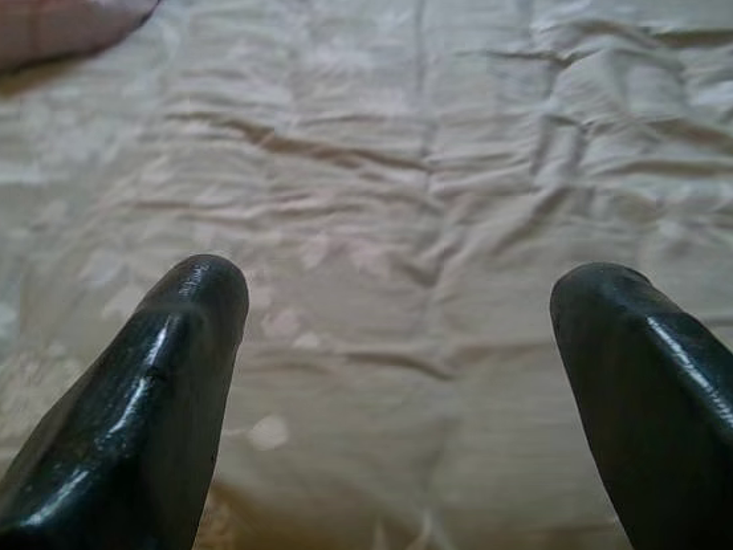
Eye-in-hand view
The distance from the camera to the point at x=281, y=436 is 12.2in.
The estimated depth of the point at x=383, y=200 from the camera is 17.4in.
The camera depth at the point at x=175, y=151 is 18.8in.
In the real scene, the point at x=618, y=163 and the point at x=17, y=280 are separated by 19.7in, point to point.
From the viewpoint of this photo, the point at x=17, y=280 is 14.9in away.
Seen from the camera, the point at x=618, y=163 lies at a depth of 18.8in.
The camera's distance to the point at x=578, y=202 comes out to 17.5in.
